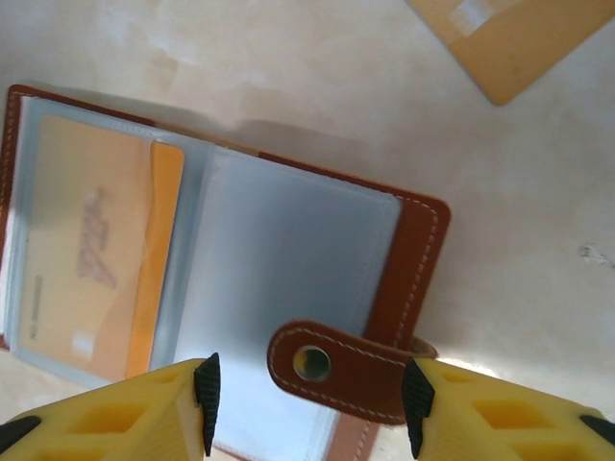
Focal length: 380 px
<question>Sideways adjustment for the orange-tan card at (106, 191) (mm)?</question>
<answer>66 mm to the left.</answer>
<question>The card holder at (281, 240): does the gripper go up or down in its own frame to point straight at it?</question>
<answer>Up.</answer>
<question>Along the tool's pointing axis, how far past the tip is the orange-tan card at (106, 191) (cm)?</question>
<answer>4.9 cm.</answer>
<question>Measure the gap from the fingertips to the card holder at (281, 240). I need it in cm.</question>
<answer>3.9 cm.</answer>
